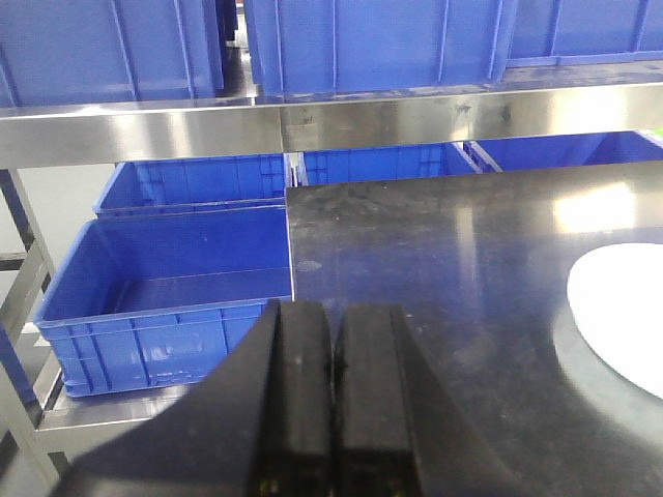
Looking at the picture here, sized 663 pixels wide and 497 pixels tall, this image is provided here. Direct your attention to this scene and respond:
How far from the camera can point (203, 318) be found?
2.671ft

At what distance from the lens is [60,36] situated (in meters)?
0.560

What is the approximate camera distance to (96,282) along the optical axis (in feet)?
3.336

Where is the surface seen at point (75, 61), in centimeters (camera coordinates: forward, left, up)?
(57.5, 27.0, 18.5)

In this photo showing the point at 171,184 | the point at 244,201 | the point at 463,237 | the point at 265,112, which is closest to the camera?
the point at 463,237

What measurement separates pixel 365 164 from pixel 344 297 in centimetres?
98.2

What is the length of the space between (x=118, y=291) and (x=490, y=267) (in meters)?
0.867

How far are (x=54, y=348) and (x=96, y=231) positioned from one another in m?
0.297

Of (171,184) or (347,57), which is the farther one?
(171,184)

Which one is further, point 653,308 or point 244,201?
point 244,201

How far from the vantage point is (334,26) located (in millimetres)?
592

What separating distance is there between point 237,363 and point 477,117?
0.559 m

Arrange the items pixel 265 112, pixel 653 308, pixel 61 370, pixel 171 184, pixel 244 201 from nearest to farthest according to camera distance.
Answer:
pixel 653 308, pixel 265 112, pixel 61 370, pixel 244 201, pixel 171 184

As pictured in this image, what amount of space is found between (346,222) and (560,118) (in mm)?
286

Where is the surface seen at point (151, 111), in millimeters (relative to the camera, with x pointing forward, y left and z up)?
(553, 179, 125)

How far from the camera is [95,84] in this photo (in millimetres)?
590

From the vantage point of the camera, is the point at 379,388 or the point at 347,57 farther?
the point at 347,57

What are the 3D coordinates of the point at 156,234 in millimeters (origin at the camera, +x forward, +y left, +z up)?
(1086, 341, -16)

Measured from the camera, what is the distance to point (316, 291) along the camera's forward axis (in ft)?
1.462

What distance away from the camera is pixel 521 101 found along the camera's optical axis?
1.922 ft

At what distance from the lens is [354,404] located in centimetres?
8.2

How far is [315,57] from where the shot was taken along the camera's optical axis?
608mm

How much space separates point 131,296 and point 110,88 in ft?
1.985
